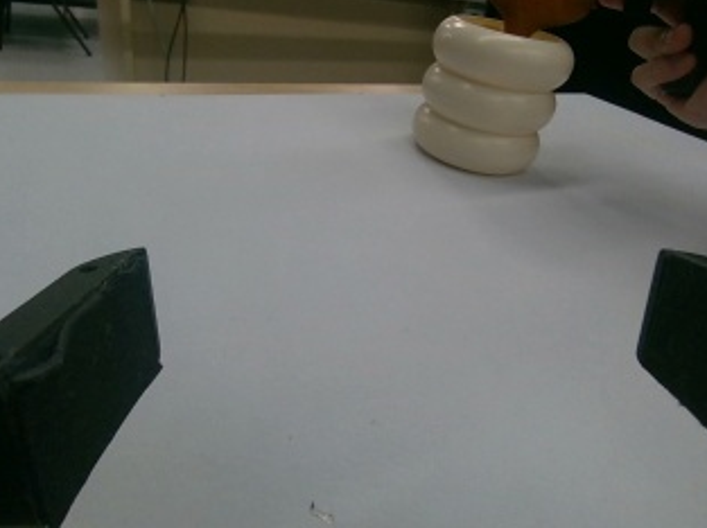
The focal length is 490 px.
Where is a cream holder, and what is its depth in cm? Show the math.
Position in the image: (493, 77)
Edges: (471, 171), (508, 33)
Apparent size = √((508 - 471)² + (171 - 33)²) = 143 px
Physical size ≈ 9.7 cm
Depth = focal length · physical size / apparent size = 490 · 9.7 / 143 = 33.2 cm
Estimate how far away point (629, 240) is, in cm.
33.0
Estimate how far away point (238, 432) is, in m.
0.161
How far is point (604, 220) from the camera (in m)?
0.352
